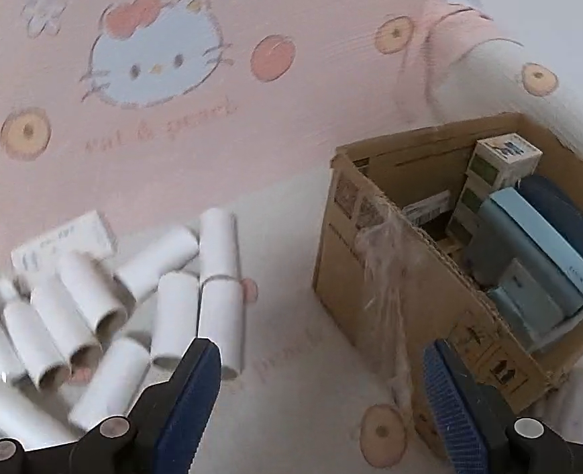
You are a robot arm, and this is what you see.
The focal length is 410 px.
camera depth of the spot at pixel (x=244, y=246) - 55 cm
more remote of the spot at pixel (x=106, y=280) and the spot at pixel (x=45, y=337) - The spot at pixel (x=106, y=280)
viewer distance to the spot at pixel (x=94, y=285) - 44 cm
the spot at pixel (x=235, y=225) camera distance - 56 cm
